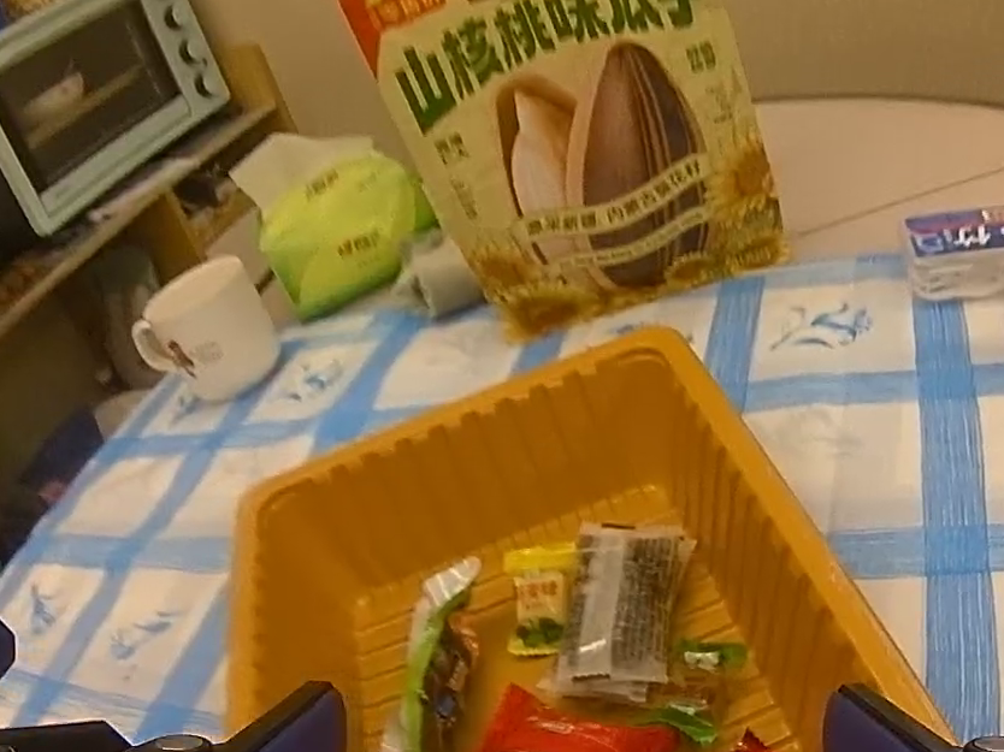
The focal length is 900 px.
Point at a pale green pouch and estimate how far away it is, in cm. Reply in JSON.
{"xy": [431, 684], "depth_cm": 33.4}
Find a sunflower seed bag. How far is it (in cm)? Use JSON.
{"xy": [576, 112], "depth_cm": 47.1}
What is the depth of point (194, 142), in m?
1.251
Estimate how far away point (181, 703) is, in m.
0.408
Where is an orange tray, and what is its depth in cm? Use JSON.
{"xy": [780, 515], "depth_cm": 29.8}
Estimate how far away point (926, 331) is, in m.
0.454
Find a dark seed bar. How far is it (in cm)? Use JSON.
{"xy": [624, 611], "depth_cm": 34.2}
